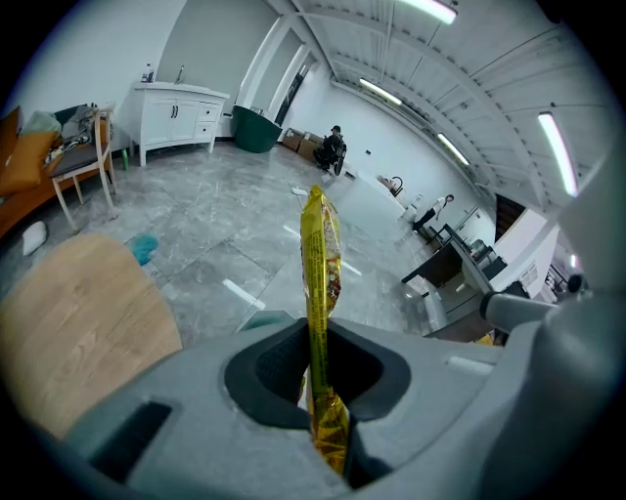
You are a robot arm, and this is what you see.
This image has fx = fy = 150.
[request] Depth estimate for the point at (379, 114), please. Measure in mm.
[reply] 3490 mm
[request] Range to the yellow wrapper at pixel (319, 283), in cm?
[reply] 9.6 cm
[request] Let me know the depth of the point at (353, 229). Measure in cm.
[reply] 186.7 cm
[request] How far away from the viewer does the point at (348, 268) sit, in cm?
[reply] 126.4 cm
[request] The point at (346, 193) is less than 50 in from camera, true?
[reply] no
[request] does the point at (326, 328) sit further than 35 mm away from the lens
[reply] yes
